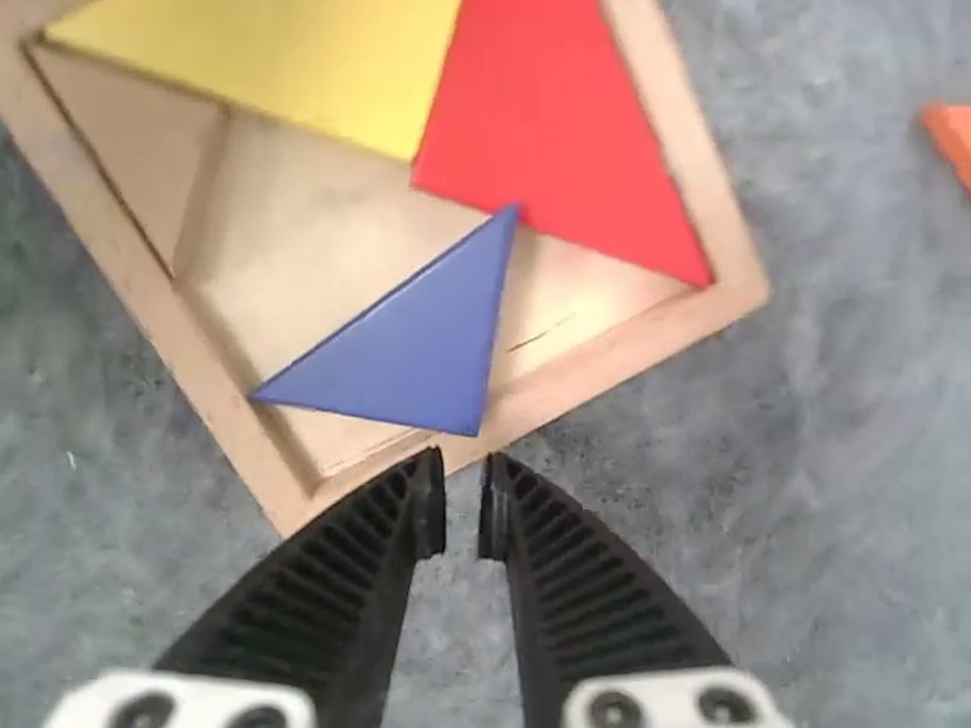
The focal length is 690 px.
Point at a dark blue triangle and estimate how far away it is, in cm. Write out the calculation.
Position in the image: (411, 349)
Edges: (381, 298), (478, 431)
Span in pixels = sqrt((478 - 381)**2 + (431 - 298)**2) = 165 px
Actual span ~ 3.7 cm
Depth = focal length * actual span / span in pixels = 690 * 3.7 / 165 = 15.5 cm
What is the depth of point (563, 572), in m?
0.098
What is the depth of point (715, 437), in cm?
17.6
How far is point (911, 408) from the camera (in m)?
0.186
